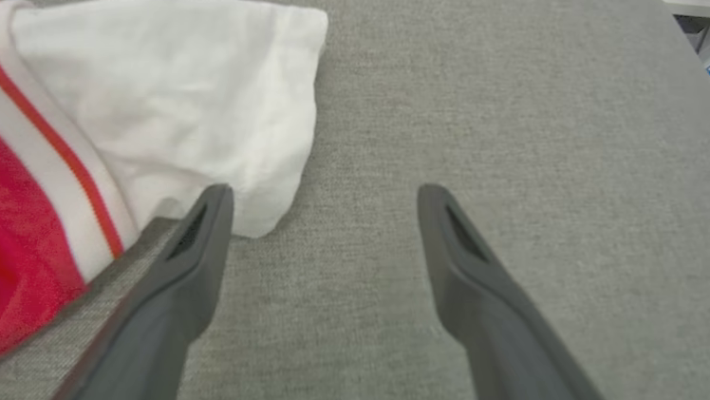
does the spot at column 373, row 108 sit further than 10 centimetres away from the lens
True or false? True.
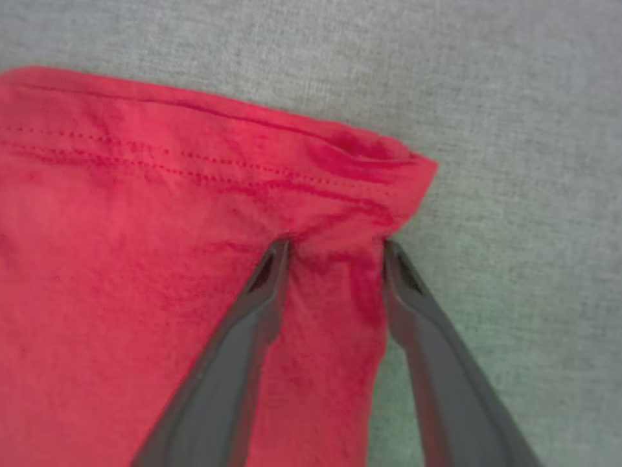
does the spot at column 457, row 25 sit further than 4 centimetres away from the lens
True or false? True.
